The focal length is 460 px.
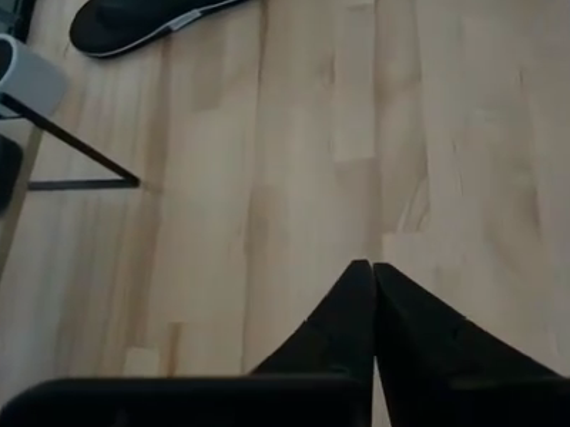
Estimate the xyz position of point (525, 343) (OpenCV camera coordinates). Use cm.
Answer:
(19.7, 10.7, 36.1)

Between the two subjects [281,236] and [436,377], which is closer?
[436,377]

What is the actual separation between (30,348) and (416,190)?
45.9 cm

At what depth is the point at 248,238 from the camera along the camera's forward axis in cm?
48.3

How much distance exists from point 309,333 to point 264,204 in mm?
420

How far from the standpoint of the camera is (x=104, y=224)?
1.831 ft

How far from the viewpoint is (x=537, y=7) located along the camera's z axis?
437 millimetres

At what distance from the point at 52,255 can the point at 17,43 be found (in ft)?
0.883

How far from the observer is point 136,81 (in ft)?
1.995

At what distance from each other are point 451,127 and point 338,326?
40.7cm

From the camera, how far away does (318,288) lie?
0.440m

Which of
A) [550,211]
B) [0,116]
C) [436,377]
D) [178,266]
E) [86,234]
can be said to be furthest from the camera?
[86,234]

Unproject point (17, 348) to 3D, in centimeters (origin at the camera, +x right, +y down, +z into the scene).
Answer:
(-30.1, 15.2, 55.2)

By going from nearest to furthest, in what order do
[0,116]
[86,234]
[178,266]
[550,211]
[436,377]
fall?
1. [436,377]
2. [550,211]
3. [0,116]
4. [178,266]
5. [86,234]

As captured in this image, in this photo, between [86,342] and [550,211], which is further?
[86,342]

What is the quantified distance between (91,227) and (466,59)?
18.06 inches

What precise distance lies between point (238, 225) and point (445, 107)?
243 millimetres

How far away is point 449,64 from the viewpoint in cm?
45.4

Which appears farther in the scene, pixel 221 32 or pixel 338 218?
pixel 221 32

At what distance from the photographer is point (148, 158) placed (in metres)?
0.562

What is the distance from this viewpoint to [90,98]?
2.064 ft

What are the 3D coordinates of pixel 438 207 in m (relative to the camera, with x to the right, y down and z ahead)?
(0.143, -0.006, 0.418)

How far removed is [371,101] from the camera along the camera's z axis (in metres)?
0.475
